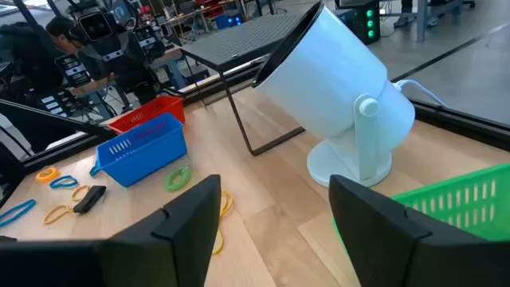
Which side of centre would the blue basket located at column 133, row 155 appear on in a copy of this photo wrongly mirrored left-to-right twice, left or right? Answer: left
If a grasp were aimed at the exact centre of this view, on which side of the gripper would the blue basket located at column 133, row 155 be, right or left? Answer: left
